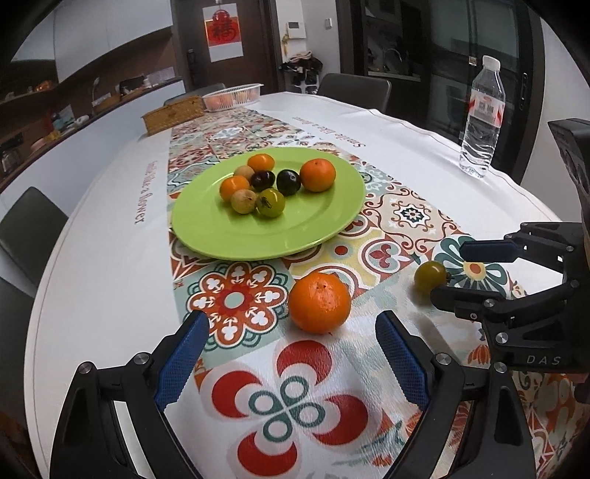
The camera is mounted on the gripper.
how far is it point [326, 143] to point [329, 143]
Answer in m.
0.006 metres

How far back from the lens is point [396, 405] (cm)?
10.5 centimetres

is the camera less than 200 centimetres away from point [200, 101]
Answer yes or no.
yes

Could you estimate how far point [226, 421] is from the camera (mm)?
108 millimetres

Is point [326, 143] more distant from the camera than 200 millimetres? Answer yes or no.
yes

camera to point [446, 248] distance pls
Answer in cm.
18.5 centimetres

